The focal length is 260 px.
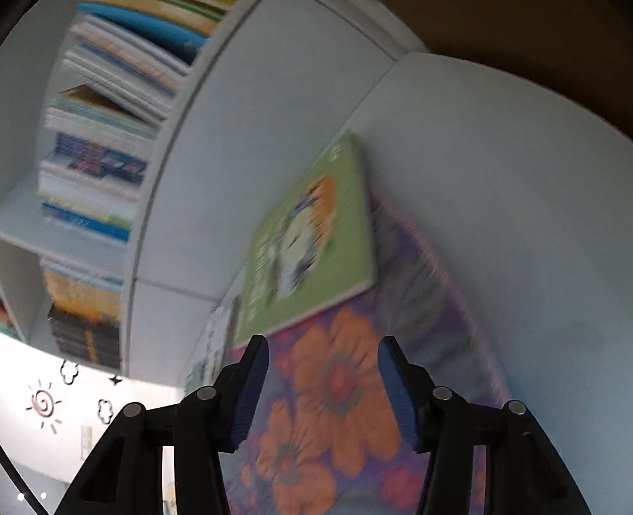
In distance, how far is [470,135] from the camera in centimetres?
13.0

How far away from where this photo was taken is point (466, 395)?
88 millimetres

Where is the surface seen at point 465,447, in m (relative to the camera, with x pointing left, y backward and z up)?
(-0.037, -0.045, -0.047)

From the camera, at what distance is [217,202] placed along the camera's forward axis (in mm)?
322

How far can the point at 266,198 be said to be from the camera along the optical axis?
0.336 metres

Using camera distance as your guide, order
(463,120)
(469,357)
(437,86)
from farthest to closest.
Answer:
1. (437,86)
2. (463,120)
3. (469,357)

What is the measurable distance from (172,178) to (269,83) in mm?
161

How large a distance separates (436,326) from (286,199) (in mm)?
239

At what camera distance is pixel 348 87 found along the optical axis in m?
0.254

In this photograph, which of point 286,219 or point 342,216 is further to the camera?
point 286,219

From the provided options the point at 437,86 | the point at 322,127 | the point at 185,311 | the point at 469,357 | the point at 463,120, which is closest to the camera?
the point at 469,357

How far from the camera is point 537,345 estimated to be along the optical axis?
0.072m

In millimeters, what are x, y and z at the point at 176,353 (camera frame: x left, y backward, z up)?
(342, -541, -226)

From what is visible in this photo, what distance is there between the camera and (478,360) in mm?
90

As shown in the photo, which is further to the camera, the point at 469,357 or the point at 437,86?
the point at 437,86

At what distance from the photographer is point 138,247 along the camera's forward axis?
0.332 metres

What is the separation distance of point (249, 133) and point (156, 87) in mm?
145

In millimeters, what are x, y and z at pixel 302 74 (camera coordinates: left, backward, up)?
(16, -234, 198)

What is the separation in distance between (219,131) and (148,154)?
0.123 metres

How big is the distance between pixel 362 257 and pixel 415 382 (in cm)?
9.1

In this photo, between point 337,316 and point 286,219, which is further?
point 286,219

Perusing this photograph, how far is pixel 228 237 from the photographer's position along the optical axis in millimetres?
366

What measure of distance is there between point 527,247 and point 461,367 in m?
0.061
